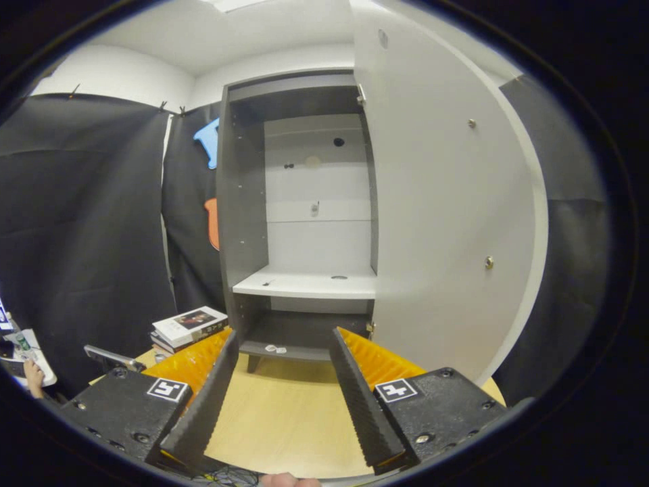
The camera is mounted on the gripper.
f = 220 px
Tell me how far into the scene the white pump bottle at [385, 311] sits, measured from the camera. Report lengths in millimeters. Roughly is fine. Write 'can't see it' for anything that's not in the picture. can't see it
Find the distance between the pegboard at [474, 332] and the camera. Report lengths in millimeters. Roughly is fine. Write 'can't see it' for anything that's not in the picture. can't see it
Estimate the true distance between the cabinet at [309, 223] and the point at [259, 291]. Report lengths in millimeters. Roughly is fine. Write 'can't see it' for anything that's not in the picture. 330 mm
